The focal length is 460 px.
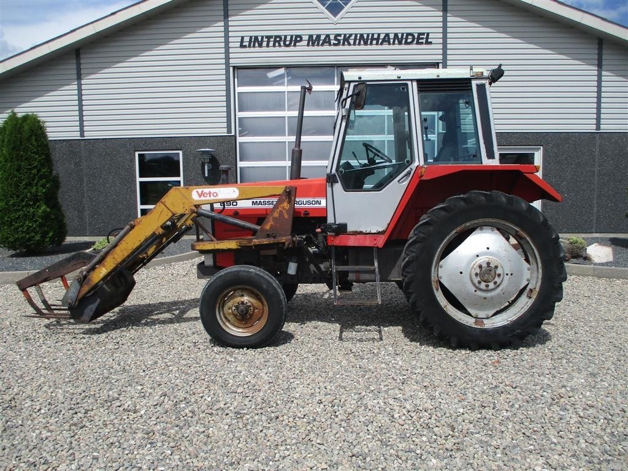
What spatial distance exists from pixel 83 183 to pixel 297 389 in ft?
32.7

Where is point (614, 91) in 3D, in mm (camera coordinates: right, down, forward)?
(6970, -3332, 10594)

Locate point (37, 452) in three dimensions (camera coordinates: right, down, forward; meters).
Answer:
(-1.51, 1.19, 2.51)

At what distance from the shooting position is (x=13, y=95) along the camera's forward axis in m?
11.1

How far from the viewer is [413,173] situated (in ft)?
13.1

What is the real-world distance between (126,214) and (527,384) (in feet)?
32.9

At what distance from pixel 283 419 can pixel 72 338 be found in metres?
2.68

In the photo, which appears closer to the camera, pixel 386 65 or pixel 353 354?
pixel 353 354

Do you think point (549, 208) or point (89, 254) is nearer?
point (89, 254)

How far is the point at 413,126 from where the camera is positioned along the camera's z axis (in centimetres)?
405

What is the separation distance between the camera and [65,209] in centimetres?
1113

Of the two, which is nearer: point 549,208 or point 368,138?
point 368,138

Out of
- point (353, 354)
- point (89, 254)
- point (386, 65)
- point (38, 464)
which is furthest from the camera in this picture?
point (386, 65)

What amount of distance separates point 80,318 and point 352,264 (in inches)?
105

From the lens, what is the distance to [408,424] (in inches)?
107

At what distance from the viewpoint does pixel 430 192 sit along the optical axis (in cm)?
420

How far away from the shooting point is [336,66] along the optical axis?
35.2 feet

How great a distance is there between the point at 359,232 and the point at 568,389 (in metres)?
2.03

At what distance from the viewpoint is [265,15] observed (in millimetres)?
10672

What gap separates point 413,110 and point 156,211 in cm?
253

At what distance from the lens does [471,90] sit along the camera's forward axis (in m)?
4.10

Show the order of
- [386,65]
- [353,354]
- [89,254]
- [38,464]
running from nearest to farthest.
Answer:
[38,464] → [353,354] → [89,254] → [386,65]

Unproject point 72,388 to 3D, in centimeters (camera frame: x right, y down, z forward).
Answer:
(-173, 110, 327)
